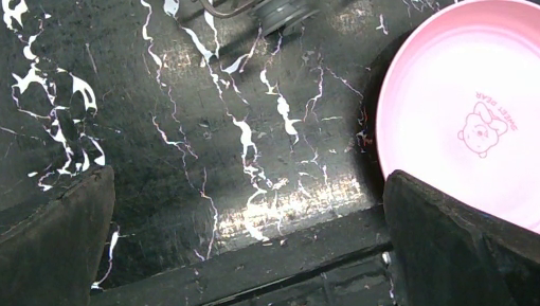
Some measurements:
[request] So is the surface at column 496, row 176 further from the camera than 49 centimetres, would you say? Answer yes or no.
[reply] No
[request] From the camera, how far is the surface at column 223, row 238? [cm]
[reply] About 33.1 centimetres from the camera.
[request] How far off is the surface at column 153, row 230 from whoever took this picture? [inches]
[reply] Estimated at 12.7 inches.
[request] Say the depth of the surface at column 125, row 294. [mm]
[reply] Somewhere near 321 millimetres.
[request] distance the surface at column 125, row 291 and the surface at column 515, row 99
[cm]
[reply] approx 33.0 centimetres
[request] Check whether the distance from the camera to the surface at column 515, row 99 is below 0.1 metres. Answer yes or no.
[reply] No
